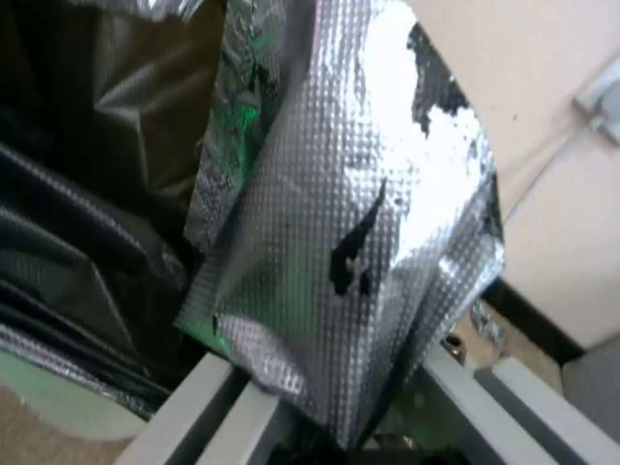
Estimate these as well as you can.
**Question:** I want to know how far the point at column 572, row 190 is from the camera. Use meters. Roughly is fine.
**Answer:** approx. 0.48 meters

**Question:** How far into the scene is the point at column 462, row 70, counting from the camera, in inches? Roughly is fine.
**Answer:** approx. 18 inches

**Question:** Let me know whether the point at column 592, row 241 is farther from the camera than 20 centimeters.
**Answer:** yep

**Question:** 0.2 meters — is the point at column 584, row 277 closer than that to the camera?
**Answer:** nope

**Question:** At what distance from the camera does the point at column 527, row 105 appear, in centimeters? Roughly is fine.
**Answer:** approx. 44 centimeters

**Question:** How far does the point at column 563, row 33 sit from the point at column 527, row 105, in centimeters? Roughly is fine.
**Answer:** approx. 7 centimeters

